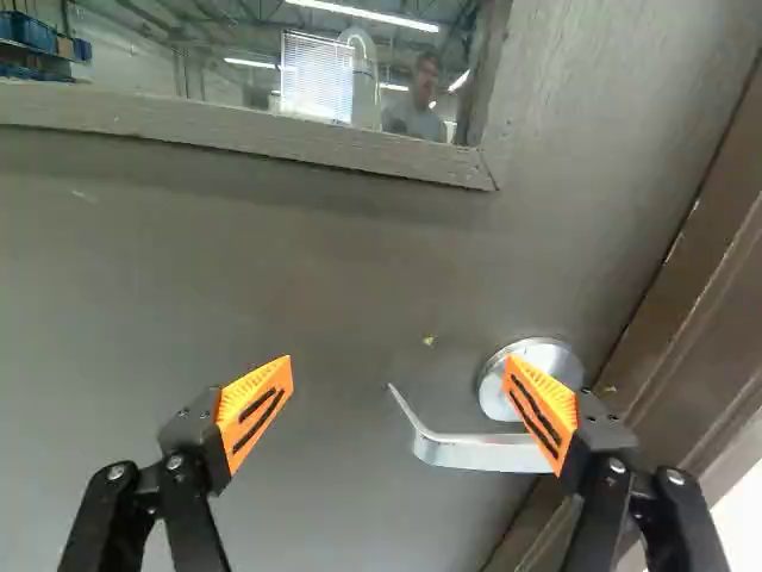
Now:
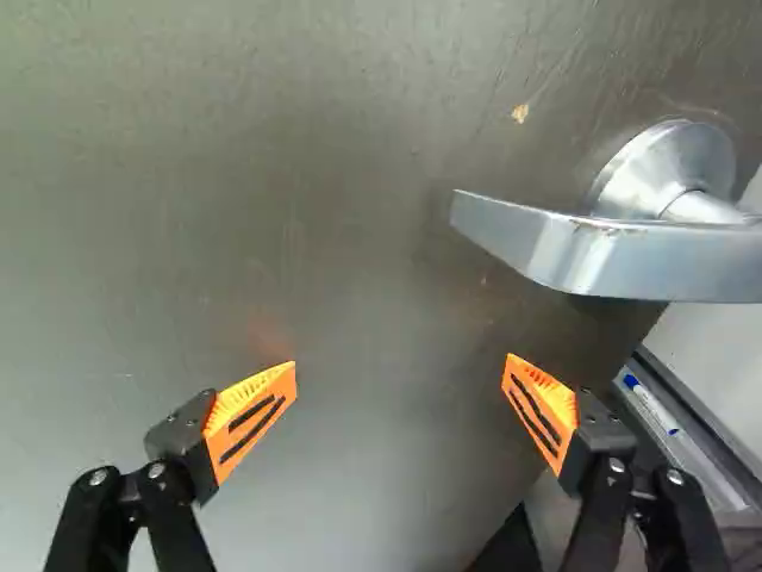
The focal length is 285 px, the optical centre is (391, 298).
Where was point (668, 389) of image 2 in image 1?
hidden
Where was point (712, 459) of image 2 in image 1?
hidden
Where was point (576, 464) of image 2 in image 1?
on the gripper
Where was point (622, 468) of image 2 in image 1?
on the gripper
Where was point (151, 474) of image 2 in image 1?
on the gripper
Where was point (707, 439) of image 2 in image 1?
hidden
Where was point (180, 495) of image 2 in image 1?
on the gripper
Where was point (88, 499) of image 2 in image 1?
on the gripper
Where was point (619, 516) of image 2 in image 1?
on the gripper
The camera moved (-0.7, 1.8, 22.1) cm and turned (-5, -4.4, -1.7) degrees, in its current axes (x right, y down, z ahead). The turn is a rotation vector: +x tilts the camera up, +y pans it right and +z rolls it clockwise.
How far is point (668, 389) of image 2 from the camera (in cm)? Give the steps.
In image 1: hidden, so can't triangulate
Depth by eye ≈ 48.8 cm
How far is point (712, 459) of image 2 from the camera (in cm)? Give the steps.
In image 1: hidden, so can't triangulate
Depth by eye ≈ 40.1 cm
